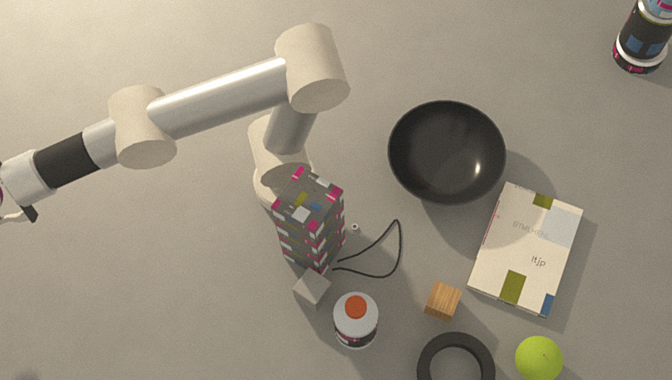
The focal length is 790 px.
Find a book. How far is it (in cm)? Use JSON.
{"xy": [525, 249], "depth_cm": 120.8}
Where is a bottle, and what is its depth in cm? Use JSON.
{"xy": [356, 320], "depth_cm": 107.2}
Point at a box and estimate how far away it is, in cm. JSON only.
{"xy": [310, 220], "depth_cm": 103.5}
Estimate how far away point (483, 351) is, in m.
1.138
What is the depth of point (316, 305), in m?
1.162
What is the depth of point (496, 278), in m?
1.191
